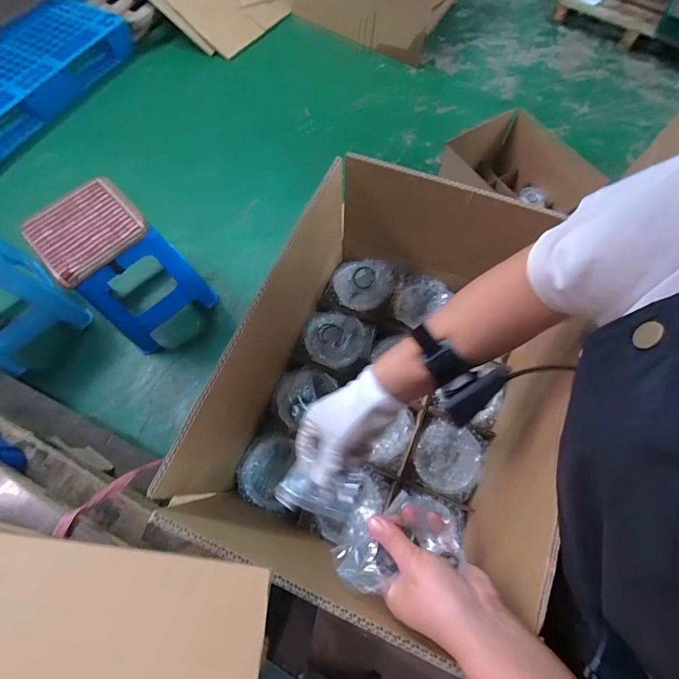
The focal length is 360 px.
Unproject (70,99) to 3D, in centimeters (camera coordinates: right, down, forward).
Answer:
(-133.7, -119.2, 180.0)

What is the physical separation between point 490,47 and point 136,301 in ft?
7.081

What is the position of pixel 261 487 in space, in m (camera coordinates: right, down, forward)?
(-0.113, 0.214, 0.523)

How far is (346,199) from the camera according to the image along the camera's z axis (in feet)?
1.787

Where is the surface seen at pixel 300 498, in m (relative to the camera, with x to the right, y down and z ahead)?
(-0.041, 0.168, 0.383)

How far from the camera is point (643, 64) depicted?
178.4 cm

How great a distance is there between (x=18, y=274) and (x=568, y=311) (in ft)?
5.160

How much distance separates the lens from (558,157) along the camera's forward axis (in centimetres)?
134.4

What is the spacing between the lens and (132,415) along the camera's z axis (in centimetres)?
125.1

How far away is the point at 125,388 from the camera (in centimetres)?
129.8

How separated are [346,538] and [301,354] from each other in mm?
275

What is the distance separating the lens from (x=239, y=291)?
143.6 cm

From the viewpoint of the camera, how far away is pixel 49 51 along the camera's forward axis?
1817 mm

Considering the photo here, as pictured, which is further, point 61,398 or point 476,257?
point 61,398

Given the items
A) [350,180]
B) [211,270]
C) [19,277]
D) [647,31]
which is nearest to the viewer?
[350,180]

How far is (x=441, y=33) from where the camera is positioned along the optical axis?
1.912 m

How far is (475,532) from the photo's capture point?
472 millimetres

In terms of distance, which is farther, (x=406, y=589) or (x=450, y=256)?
(x=450, y=256)

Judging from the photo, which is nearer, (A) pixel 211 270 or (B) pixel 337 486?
(B) pixel 337 486

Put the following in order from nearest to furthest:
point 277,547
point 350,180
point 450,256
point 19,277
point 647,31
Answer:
point 277,547, point 350,180, point 450,256, point 19,277, point 647,31

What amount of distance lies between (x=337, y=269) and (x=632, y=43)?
2.347 m

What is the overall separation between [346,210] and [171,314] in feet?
3.196

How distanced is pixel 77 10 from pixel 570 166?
251.5 centimetres
